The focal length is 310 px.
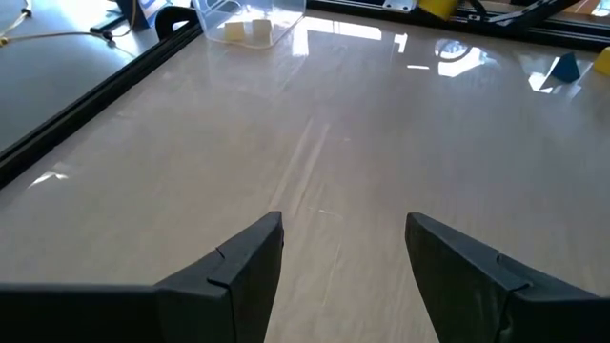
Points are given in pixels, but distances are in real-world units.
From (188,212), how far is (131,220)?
5.0 cm

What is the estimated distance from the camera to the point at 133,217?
0.275 m

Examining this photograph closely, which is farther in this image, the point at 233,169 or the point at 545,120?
the point at 545,120

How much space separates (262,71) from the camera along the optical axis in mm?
437

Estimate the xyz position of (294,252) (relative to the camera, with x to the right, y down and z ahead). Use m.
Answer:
(-0.011, 0.064, 0.256)

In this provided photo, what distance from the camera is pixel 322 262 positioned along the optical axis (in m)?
0.250

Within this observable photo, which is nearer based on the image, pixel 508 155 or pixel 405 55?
pixel 508 155

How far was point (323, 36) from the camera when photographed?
1.674 ft

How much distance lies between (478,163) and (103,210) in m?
0.374

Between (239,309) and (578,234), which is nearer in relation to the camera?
(239,309)

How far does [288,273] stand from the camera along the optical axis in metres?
0.243

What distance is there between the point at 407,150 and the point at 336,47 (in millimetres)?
238

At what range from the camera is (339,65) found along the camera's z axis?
452 mm

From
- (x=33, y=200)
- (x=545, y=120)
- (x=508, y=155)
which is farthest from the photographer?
(x=545, y=120)

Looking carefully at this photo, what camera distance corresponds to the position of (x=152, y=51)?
0.447 metres

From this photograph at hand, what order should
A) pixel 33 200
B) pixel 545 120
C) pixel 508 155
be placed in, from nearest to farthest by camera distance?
1. pixel 33 200
2. pixel 508 155
3. pixel 545 120

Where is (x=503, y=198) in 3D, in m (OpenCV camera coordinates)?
(0.190, 0.023, 0.296)

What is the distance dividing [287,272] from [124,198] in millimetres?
171

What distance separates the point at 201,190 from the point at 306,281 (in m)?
0.135

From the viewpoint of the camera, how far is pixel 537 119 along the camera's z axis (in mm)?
377

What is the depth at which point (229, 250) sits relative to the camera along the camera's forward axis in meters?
0.075

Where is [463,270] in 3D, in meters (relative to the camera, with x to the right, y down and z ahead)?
(0.036, 0.022, 0.071)

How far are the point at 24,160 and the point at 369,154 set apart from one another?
0.353 meters
